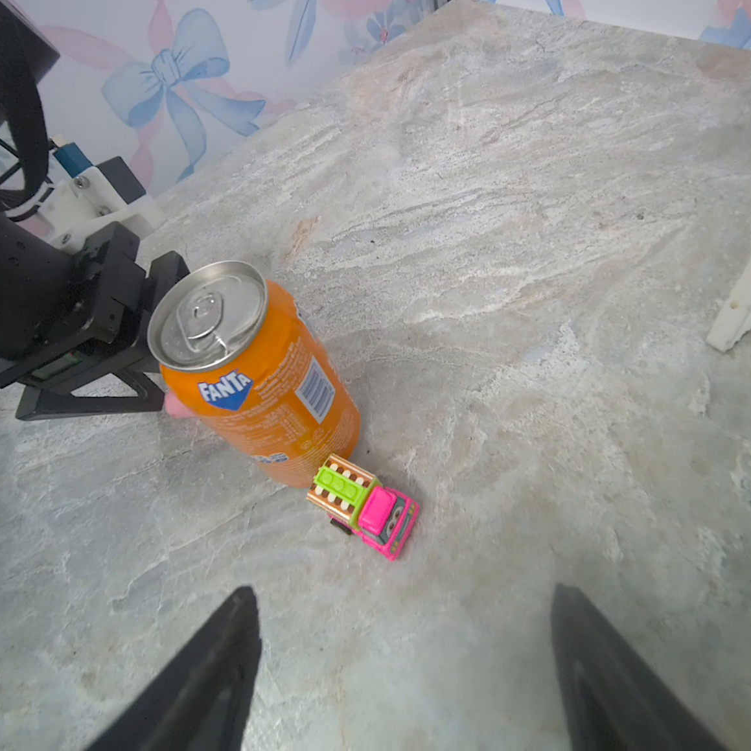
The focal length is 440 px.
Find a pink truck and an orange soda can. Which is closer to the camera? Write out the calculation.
Pink truck: at (389, 514), depth ≈ 21.2 cm
Orange soda can: at (242, 358), depth ≈ 16.9 cm
Compare the depths: 16.9 < 21.2
Closer to the camera: orange soda can
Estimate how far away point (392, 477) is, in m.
0.250
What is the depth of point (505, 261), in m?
0.319
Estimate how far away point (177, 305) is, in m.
0.191
